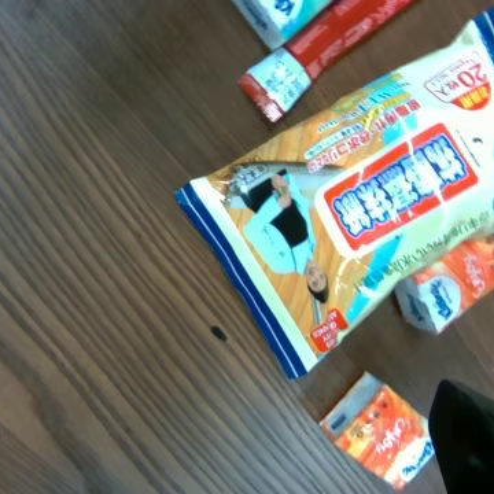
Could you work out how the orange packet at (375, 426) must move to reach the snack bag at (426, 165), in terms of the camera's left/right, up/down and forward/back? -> right by 1.6 cm, up by 16.6 cm, back by 3.5 cm
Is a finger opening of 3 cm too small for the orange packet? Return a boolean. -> true
